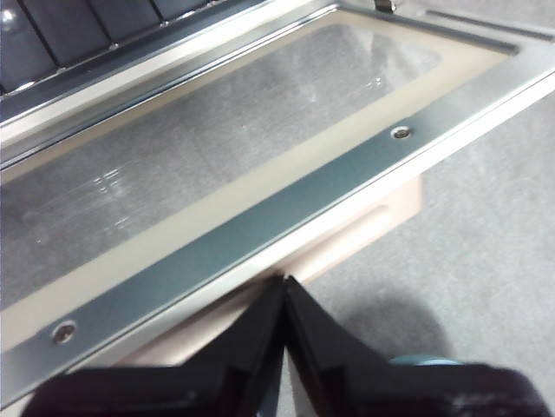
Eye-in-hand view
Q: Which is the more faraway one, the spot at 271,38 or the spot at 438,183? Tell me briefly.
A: The spot at 438,183, by depth.
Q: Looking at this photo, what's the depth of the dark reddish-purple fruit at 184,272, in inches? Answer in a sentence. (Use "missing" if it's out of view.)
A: missing
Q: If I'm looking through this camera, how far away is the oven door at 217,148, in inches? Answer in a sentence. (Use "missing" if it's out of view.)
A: It's roughly 8 in from the lens.
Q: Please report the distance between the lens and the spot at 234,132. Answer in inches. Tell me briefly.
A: About 8 in.
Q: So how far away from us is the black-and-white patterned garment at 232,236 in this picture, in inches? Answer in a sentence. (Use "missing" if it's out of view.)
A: missing
